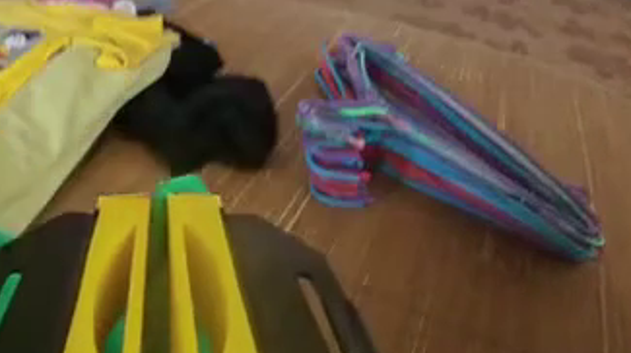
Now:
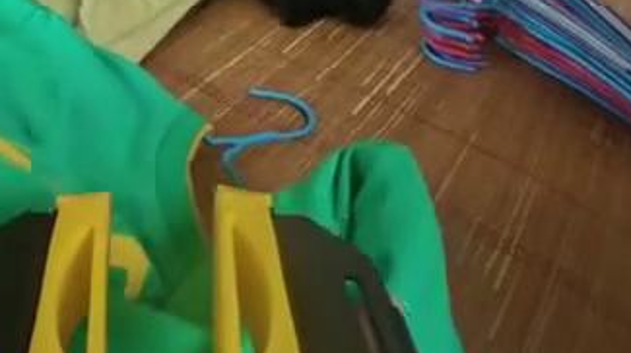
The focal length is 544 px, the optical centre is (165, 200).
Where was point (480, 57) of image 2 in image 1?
[367, 193]
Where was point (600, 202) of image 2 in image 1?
[496, 329]
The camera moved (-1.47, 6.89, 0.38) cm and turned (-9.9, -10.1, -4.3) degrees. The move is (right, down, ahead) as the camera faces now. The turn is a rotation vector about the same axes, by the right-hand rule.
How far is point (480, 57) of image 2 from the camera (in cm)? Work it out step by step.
Same point in image 1: (367, 193)
Lens distortion: too large to triangulate
Depth by eye ≈ 51.3 cm
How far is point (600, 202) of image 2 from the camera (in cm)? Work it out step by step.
Same point in image 1: (496, 329)
Lens distortion: too large to triangulate
Depth by eye ≈ 39.1 cm
